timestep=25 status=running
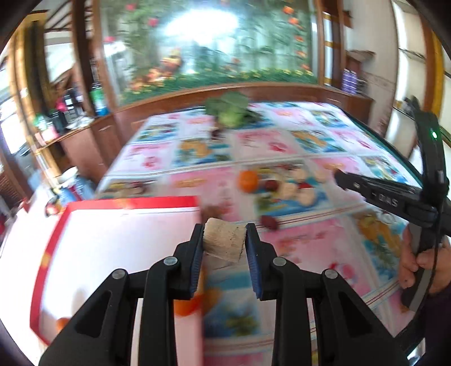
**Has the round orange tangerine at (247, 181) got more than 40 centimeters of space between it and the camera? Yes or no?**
no

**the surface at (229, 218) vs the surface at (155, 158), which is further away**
the surface at (155, 158)

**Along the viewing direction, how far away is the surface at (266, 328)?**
11.9 centimeters

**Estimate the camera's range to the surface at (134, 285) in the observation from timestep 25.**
6.2 centimeters

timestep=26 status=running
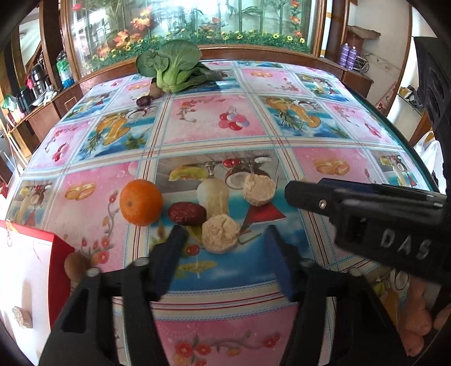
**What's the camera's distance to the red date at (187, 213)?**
11.4 centimeters

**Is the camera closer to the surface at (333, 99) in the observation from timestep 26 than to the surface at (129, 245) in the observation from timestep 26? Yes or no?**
no

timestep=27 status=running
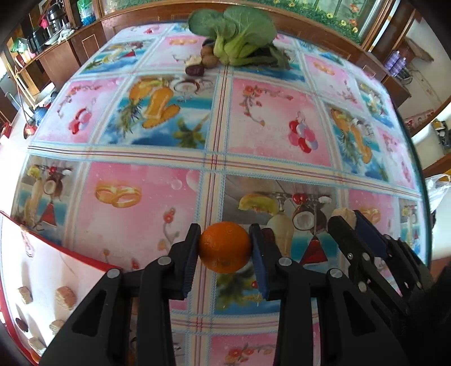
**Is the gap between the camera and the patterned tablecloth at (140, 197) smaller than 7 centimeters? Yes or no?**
no

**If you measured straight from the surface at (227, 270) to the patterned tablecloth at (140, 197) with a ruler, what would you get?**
9.2 centimeters

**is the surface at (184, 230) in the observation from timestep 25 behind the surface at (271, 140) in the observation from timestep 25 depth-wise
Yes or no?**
no

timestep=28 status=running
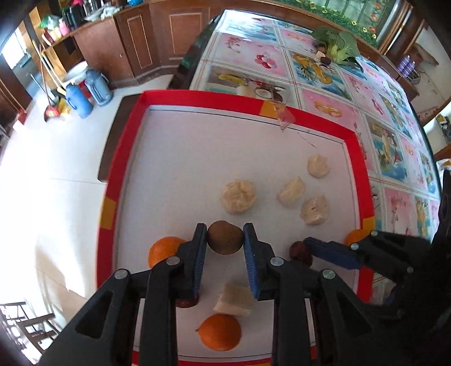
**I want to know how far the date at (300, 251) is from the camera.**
12.2 centimeters

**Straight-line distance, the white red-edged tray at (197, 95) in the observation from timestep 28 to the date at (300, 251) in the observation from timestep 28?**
16.7 centimeters

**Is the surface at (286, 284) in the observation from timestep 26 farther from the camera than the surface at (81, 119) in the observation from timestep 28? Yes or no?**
no

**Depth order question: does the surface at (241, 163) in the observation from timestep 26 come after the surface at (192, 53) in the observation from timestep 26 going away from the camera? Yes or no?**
no

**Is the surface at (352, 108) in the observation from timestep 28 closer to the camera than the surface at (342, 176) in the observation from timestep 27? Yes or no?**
no

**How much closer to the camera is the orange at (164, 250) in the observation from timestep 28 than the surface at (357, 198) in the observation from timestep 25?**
13.5 centimeters

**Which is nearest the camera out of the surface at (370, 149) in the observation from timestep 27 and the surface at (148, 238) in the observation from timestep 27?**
the surface at (148, 238) in the observation from timestep 27

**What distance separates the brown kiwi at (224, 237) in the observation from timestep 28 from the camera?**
10.9 centimeters

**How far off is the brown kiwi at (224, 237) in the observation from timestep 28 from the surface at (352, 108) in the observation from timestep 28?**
30.2 centimeters

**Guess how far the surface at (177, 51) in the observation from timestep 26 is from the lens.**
22.0 centimeters

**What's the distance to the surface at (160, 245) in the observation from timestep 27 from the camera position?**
12.5 centimeters

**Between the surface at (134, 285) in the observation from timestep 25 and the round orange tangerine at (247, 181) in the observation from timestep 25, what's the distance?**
20.5 centimeters

